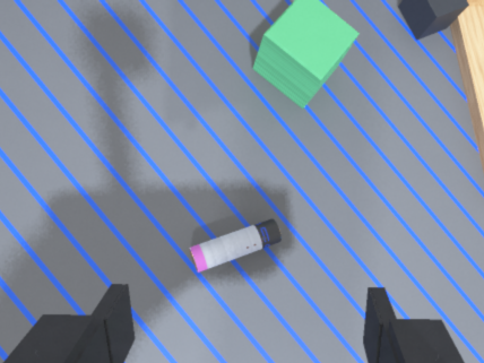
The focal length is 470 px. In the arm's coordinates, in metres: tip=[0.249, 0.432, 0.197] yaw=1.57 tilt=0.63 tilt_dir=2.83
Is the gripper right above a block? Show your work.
Block: at (303, 49)
Going straight down, the gripper lands at: (218, 314)
Error right in the image ≈ 0.038 m
Error up in the image ≈ 0.144 m
Image right, in the arm's axes = (cos(yaw), sin(yaw)) = (cos(1.57), sin(1.57)) = (0.001, 1.000)
Image up, in the arm's axes = (-sin(yaw), cos(yaw)) = (-1.000, 0.001)
Move = error right × image right + error up × image up = 0.038 × (0.001, 1.000) + 0.144 × (-1.000, 0.001) = (-0.144, 0.038) m
Goal = tip + move = (0.249, 0.432) + (-0.144, 0.038) = (0.105, 0.470) m
Length of the move = √((-0.144)² + 0.038²) = 0.149 m
Lined up (within 0.02 m)? 0.149 ≥ 0.02, so no
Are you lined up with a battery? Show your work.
Battery: at (235, 244)
Going straight down, the gripper lands at: (218, 314)
Error right in the image ≈ 0.007 m
Error up in the image ≈ 0.038 m
Image right, in the arm's axes = (cos(yaw), sin(yaw)) = (cos(1.57), sin(1.57)) = (0.001, 1.000)
Image up, in the arm's axes = (-sin(yaw), cos(yaw)) = (-1.000, 0.001)
Move = error right × image right + error up × image up = 0.007 × (0.001, 1.000) + 0.038 × (-1.000, 0.001) = (-0.038, 0.007) m
Goal = tip + move = (0.249, 0.432) + (-0.038, 0.007) = (0.211, 0.439) m
Length of the move = √((-0.038)² + 0.007²) = 0.039 m
Lined up (within 0.02 m)? 0.039 ≥ 0.02, so no
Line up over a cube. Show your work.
Cube: at (430, 15)
Going straight down, the gripper lands at: (218, 314)
Error right in the image ≈ 0.128 m
Error up in the image ≈ 0.192 m
Image right, in the arm's axes = (cos(yaw), sin(yaw)) = (cos(1.57), sin(1.57)) = (0.001, 1.000)
Image up, in the arm's axes = (-sin(yaw), cos(yaw)) = (-1.000, 0.001)
Move = error right × image right + error up × image up = 0.128 × (0.001, 1.000) + 0.192 × (-1.000, 0.001) = (-0.192, 0.128) m
Goal = tip + move = (0.249, 0.432) + (-0.192, 0.128) = (0.057, 0.560) m
Length of the move = √((-0.192)² + 0.128²) = 0.231 m
Lined up already (within 0.02 m)? 0.231 ≥ 0.02, so no
